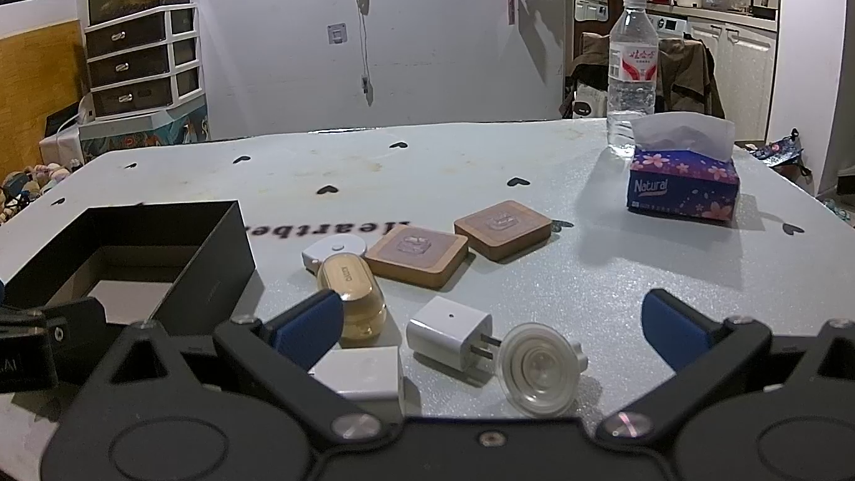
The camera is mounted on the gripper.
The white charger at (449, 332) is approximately 0.052 m in width.
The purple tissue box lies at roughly 0.455 m from the camera.
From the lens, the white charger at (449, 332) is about 0.281 m away.
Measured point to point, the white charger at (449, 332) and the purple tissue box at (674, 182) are 0.290 m apart.
